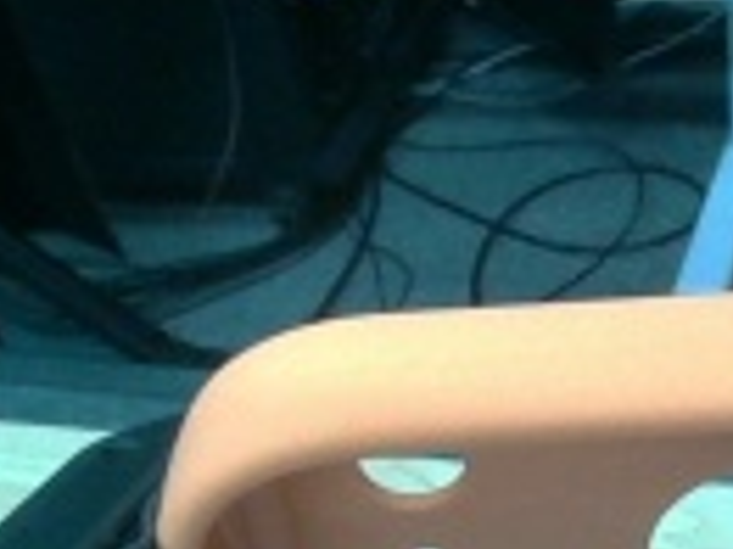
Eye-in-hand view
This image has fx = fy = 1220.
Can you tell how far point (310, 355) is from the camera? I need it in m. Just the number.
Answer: 0.074
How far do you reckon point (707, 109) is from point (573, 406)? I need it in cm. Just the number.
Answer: 187.4
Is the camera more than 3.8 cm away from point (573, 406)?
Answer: yes
